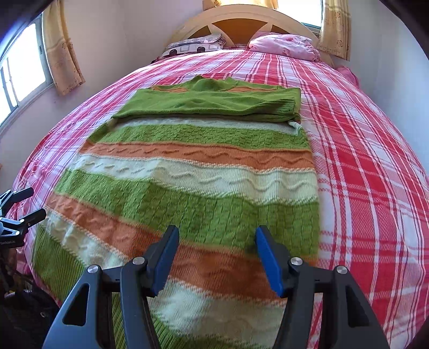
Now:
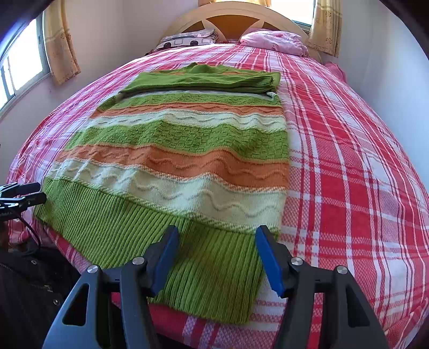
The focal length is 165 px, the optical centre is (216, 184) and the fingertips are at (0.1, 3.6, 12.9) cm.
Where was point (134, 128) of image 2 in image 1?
[119, 187]
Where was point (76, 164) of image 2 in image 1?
[63, 225]
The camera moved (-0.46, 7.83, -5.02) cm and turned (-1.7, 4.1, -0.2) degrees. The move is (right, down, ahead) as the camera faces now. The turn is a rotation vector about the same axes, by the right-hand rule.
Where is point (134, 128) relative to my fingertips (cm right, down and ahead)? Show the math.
In image 1: (119, 187)
Lens distortion: too large to triangulate
Depth by eye: about 20.6 cm
Right of the camera: about -11.7 cm
Down from the camera: about -8.0 cm
From the fingertips = (right, down, depth) - fingertips = (-11.7, -8.0, 20.6) - (0.1, 3.6, 12.9) = (-11.8, -11.6, 7.7) cm
Between the fingers? no
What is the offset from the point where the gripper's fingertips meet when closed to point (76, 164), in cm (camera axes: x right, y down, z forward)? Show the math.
In image 1: (63, 225)
Lens distortion: too large to triangulate
Depth by eye: about 17.8 cm
Right of the camera: about -20.8 cm
Down from the camera: about -3.0 cm
From the fingertips = (right, down, depth) - fingertips = (-20.8, -3.0, 17.8) - (0.1, 3.6, 12.9) = (-20.9, -6.6, 4.9) cm
Between the fingers? no
